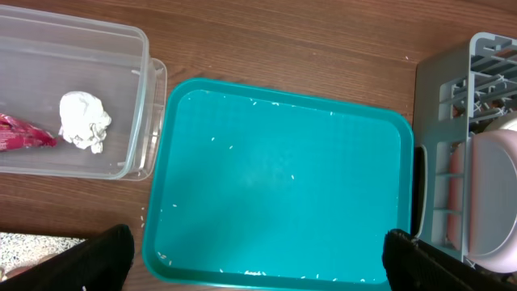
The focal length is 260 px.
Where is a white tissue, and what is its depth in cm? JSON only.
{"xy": [85, 117], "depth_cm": 35.0}
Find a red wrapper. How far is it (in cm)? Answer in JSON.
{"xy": [20, 134], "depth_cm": 34.4}
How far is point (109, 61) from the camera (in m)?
0.40
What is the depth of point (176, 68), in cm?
42.1
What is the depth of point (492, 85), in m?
0.41
